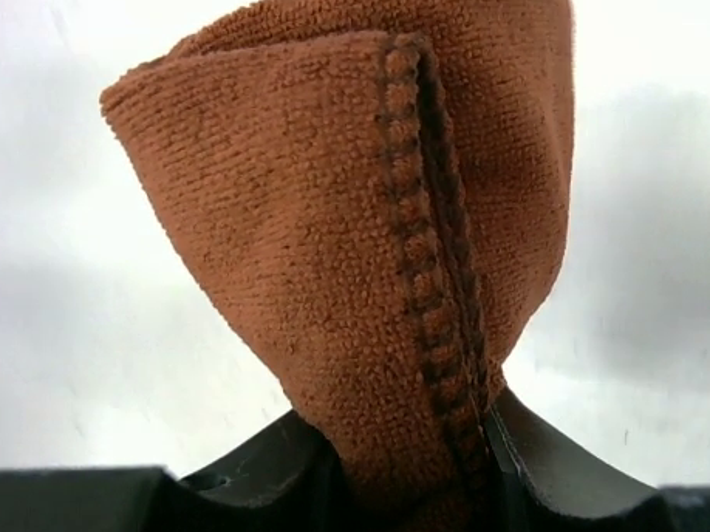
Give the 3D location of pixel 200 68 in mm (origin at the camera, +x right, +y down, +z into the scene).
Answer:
(-20, -26, 85)

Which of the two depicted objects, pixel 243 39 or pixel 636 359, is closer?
pixel 243 39

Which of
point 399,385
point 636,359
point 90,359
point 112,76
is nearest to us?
point 399,385

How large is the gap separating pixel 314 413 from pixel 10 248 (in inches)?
20.23

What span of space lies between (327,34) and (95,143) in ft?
1.265

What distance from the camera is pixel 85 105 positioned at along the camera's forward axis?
1.415ft

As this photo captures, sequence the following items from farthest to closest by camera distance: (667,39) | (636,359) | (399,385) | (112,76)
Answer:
1. (112,76)
2. (636,359)
3. (667,39)
4. (399,385)

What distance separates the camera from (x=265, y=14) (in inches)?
3.54

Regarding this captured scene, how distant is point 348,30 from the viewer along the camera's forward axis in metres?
0.088

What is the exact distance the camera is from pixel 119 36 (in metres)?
0.398

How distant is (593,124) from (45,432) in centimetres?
51.2

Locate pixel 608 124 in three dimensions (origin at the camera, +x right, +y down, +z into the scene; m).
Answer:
(0.097, -0.054, 0.226)

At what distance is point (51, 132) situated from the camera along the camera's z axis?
46.2cm

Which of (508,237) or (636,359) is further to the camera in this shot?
(636,359)

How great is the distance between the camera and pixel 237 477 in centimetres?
7.5

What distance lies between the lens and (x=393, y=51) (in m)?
0.080

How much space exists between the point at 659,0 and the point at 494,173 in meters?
0.166

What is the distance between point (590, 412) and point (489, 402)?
0.547 ft

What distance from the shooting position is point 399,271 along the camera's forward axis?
8.2 centimetres

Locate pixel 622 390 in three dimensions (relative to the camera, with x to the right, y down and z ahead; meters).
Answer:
(0.109, 0.051, 0.235)

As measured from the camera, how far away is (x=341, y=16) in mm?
87

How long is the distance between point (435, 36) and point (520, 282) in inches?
1.64

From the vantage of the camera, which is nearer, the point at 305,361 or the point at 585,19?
the point at 305,361
